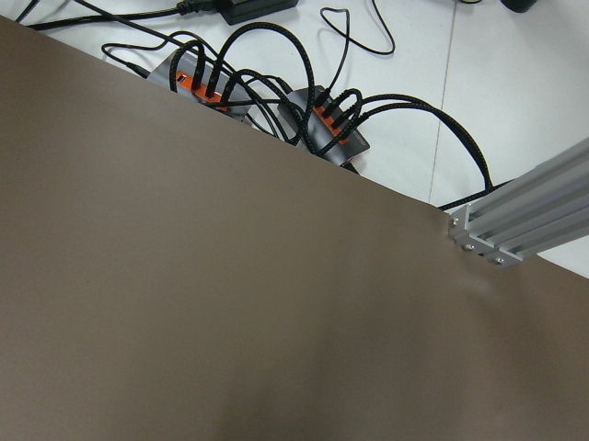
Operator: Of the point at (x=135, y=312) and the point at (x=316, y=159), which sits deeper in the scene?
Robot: The point at (x=316, y=159) is more distant.
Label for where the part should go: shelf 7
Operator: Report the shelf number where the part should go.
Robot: The part should go on shelf 7.
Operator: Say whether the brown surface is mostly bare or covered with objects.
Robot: The brown surface is mostly bare.
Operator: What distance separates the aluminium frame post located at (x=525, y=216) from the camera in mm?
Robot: It's about 331mm away.
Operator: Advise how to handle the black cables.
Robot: Move them gently, without yanking the connectors.
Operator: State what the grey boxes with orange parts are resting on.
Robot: They are resting on the white tiled floor, beyond the edge of the brown surface.
